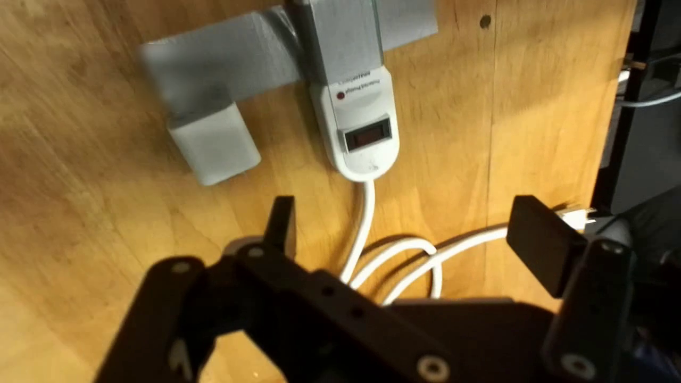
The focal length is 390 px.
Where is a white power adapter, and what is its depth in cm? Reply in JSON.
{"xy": [219, 146], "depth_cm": 23.3}
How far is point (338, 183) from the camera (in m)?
0.31
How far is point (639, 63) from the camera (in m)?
0.36
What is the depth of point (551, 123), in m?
0.36
